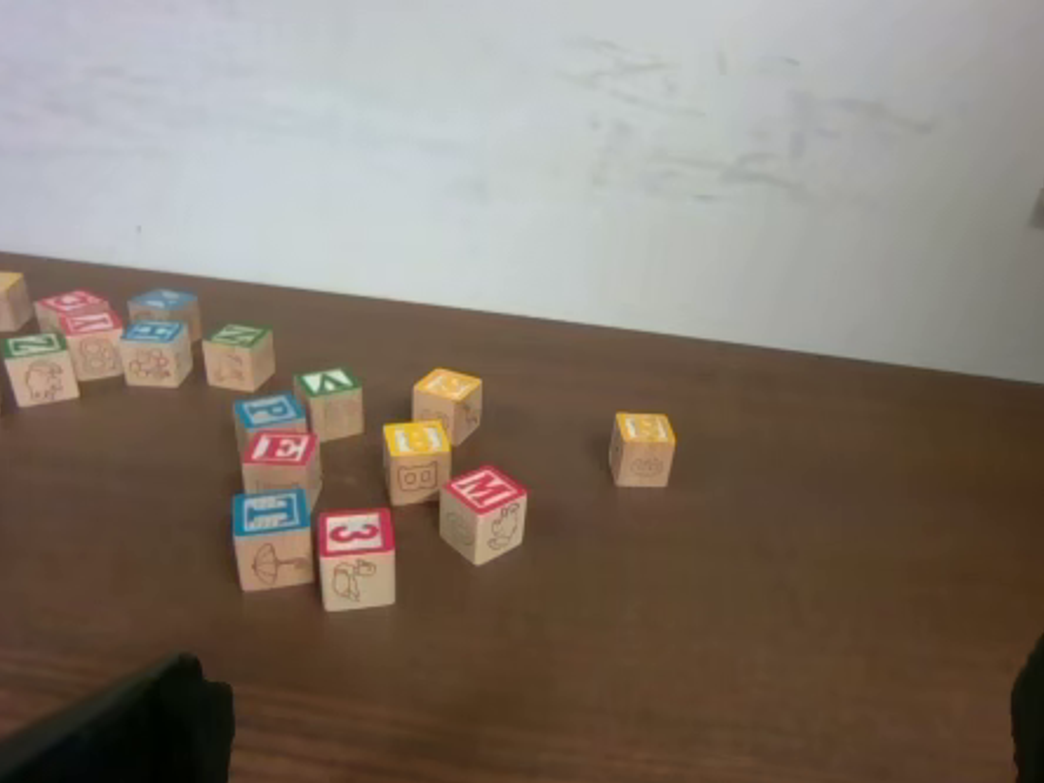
how far apart the red-faced cube at pixel column 353, row 532 and the yellow-faced cube at pixel column 643, row 450
(Unit: inches) Roughly is fine. Tell me briefly. Answer: Around 7 inches, point to point.
Planning a pinch grasp on the red-faced cube at pixel column 353, row 532: how wide is it (inches)? Roughly is fine. Tell me briefly. Answer: 1 inch, roughly.
Would a 3 inches slot accommodate the yellow-faced cube at pixel column 643, row 450 widthwise? Answer yes or no. Answer: yes
What's the camera depth reading for the red-faced cube at pixel column 353, row 532 (inches)? Roughly is fine. Answer in a sentence. Answer: I'd estimate 13 inches.
